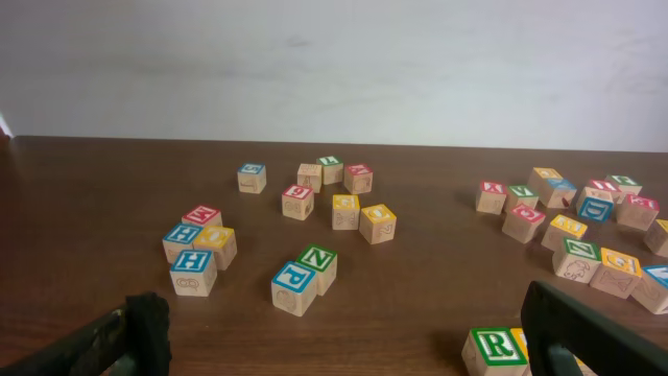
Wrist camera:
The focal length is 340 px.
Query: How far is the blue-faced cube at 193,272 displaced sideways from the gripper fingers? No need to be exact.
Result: Left by 12 cm
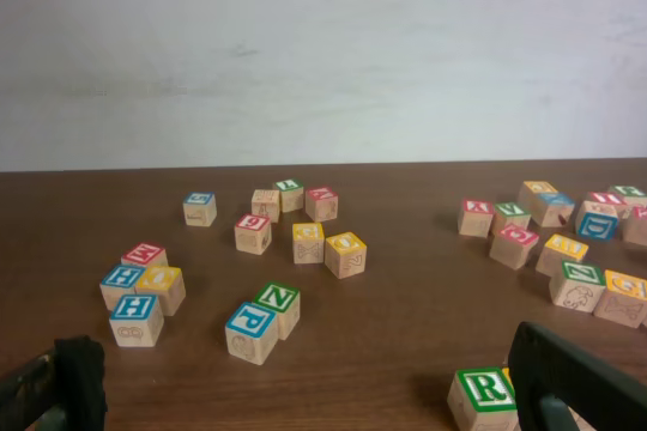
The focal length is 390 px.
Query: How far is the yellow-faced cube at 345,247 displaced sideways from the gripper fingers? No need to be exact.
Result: Right by 5 cm
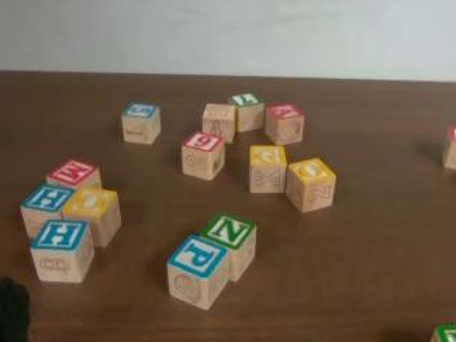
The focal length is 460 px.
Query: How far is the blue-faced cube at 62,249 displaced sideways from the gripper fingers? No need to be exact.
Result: Left by 12 cm
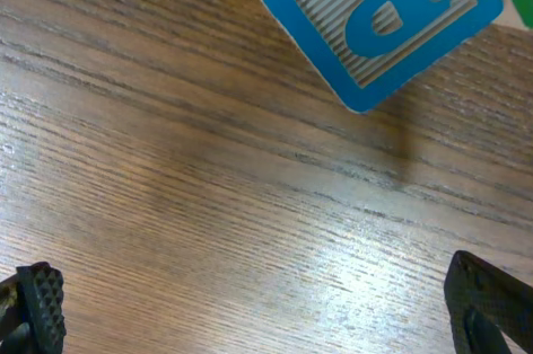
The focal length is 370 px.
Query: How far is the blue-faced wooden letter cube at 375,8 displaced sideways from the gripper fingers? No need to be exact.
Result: Right by 2 cm
